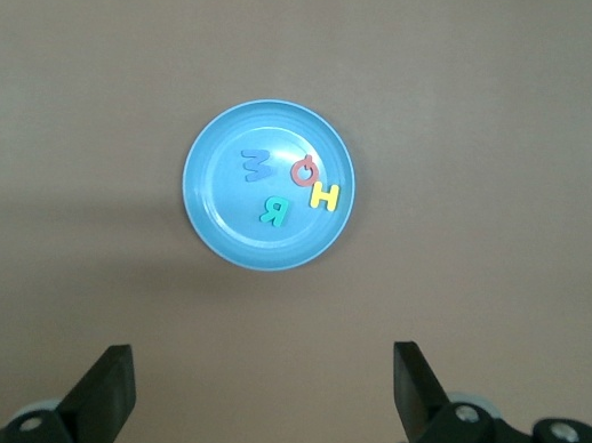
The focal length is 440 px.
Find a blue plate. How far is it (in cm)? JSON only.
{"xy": [270, 175], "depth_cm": 52.8}
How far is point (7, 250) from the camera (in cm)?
52.5
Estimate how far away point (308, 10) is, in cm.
52.6
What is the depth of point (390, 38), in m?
0.53
